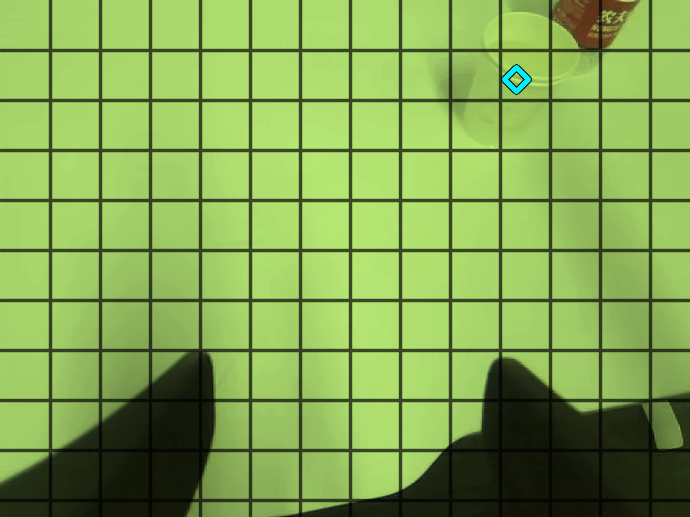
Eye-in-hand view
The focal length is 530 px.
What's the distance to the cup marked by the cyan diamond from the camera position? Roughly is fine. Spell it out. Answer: Thirty-seven centimetres
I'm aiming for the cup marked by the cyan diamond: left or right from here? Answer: Right
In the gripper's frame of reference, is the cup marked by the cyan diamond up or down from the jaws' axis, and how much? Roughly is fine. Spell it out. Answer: Up four centimetres
